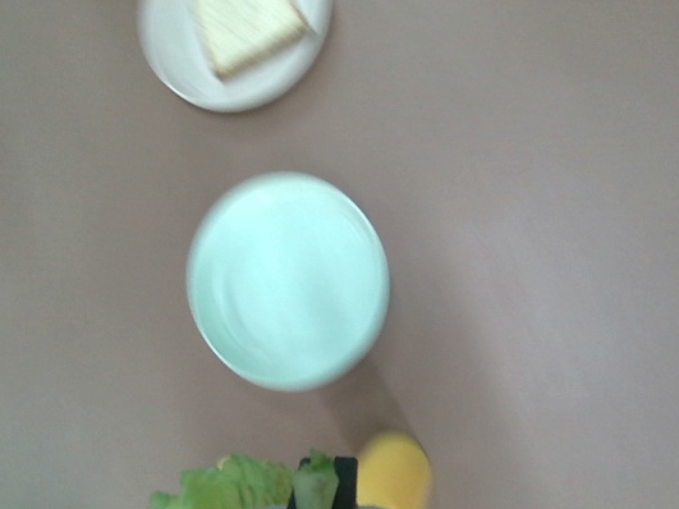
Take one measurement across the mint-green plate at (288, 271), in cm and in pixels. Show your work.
Real span ≈ 19.7 cm
Edge pixels: (211, 348), (363, 215)
Span in pixels = √((363 − 211)² + (348 − 215)²) = 202 px
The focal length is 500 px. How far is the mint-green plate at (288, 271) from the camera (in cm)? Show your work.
Depth = focal length × real span ÷ span in pixels = 500 × 19.7 ÷ 202 = 48.8 cm
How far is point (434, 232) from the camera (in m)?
0.46
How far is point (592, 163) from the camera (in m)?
0.43
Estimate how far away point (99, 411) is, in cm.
54.9
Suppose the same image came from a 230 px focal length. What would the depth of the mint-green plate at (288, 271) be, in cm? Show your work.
Depth = focal length × real span ÷ span in pixels = 230 × 19.7 ÷ 202 = 22.4 cm
